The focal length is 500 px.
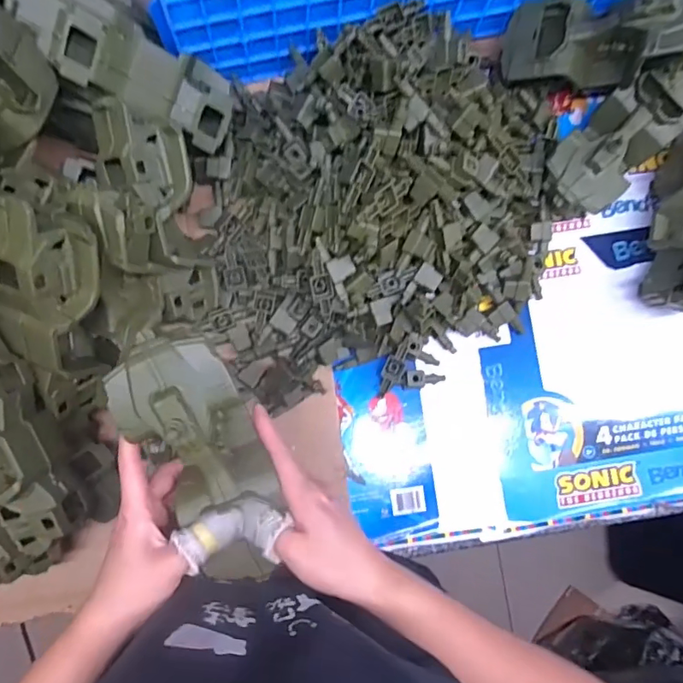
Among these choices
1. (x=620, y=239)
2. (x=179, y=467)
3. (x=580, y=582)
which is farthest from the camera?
(x=580, y=582)

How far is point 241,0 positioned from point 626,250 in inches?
17.71

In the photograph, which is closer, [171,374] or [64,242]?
[171,374]

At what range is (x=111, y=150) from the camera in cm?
44.2

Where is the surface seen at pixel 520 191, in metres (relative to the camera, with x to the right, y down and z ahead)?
(0.177, -0.143, 0.535)

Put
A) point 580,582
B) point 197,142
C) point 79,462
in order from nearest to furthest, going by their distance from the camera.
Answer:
point 79,462, point 197,142, point 580,582

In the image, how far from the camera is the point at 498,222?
20.64 inches

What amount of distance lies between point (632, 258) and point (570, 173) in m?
0.129

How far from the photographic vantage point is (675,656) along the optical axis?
0.980m

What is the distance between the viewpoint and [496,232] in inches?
20.48

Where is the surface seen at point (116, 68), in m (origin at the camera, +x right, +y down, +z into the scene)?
(-0.188, -0.221, 0.451)

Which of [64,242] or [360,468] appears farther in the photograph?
[360,468]

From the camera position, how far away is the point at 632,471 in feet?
1.742

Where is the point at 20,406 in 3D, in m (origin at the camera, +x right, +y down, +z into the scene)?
(-0.251, 0.053, 0.380)

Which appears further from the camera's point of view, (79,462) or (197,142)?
(197,142)

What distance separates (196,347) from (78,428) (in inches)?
8.30

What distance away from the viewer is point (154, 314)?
0.451 metres

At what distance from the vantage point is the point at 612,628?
1078mm

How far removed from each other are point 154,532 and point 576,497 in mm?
431

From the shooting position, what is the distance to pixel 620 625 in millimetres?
1084

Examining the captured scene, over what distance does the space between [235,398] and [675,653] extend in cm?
118.9

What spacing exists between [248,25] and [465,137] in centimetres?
22.3

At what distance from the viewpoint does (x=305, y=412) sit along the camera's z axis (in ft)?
1.739
